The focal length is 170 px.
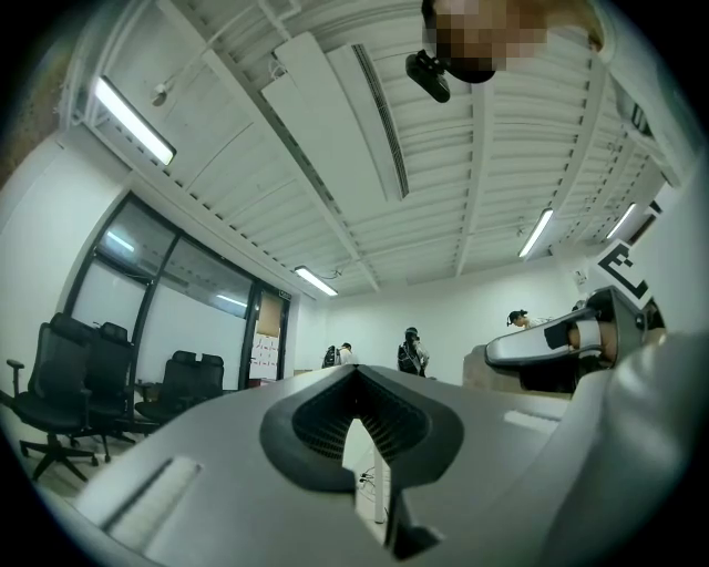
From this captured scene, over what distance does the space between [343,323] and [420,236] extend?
2.529 metres

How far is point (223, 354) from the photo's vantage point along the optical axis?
204.7 cm

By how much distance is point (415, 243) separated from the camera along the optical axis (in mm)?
2661

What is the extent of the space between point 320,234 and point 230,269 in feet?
5.553

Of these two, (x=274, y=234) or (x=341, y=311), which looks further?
(x=341, y=311)

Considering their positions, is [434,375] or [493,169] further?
[434,375]

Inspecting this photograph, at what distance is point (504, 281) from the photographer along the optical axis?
2846 mm

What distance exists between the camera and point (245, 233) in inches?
90.26

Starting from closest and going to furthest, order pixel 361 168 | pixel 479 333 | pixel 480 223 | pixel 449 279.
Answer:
1. pixel 361 168
2. pixel 480 223
3. pixel 479 333
4. pixel 449 279

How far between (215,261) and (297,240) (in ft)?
4.624

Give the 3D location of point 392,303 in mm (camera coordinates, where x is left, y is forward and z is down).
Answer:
(-852, 3612, 488)

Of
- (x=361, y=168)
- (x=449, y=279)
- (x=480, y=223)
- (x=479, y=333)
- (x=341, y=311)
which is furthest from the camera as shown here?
(x=341, y=311)

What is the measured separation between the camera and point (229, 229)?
213.9cm

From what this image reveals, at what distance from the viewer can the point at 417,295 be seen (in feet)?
11.423

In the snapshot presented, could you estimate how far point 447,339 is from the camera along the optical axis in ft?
9.607

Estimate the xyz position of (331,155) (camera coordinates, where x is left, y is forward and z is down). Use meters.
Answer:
(0.180, 1.155, -1.022)

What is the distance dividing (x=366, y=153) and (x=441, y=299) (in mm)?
3069

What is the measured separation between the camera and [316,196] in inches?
64.01

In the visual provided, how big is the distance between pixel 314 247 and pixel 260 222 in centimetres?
93.0

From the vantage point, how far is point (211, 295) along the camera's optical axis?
2084 millimetres

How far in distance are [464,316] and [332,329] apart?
114.55 inches

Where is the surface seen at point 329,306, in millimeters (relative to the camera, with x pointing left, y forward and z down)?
(625, 4197, 620)
